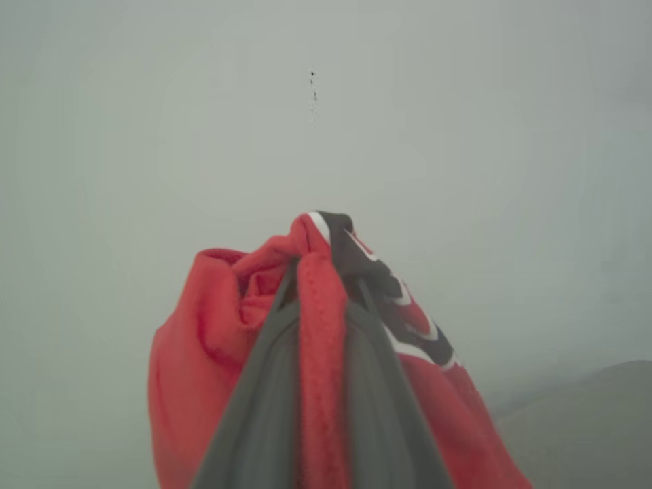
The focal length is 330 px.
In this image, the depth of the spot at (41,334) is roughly 16.7 in.
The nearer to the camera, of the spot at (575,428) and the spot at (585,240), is the spot at (575,428).
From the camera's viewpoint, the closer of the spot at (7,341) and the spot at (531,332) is the spot at (7,341).
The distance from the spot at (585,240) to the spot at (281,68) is 23.8 in.
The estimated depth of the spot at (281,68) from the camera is 16.3 in.
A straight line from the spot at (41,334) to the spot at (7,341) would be 1.6 in long.
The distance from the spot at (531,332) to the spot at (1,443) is 33.1 in.
